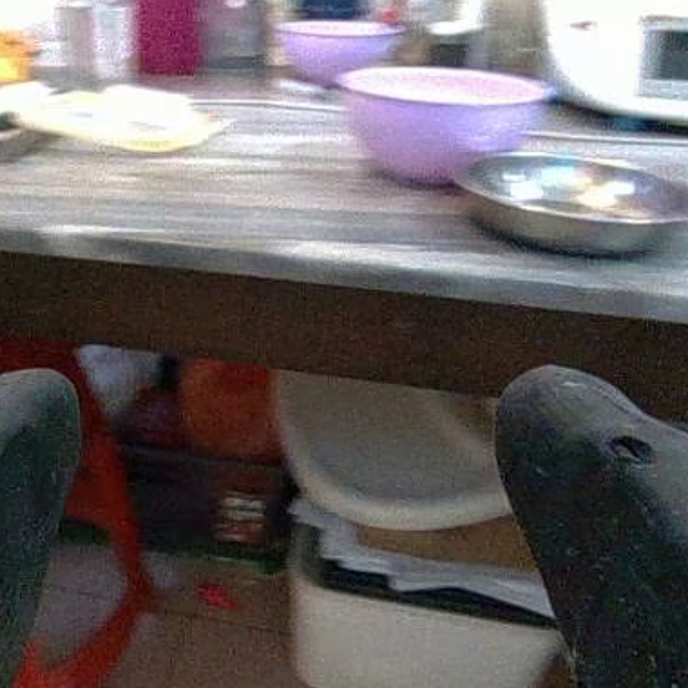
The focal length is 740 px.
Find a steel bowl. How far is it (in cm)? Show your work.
Location: (549, 219)
Edges: (461, 187), (686, 222)
Size in the image = √((686 − 461)² + (222 − 187)²) = 228 px
Physical size ≈ 11.8 cm
Depth = focal length × physical size ÷ size in the image = 740 × 11.8 ÷ 228 = 38.3 cm
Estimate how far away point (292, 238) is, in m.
0.416
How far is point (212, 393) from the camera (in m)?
0.994
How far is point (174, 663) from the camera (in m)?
0.961
